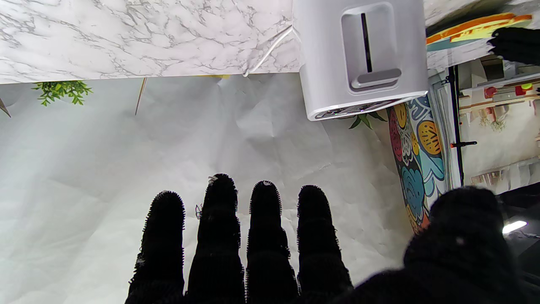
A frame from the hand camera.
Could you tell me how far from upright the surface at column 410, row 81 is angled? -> 4 degrees.
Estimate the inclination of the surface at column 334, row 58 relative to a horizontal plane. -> 85 degrees.
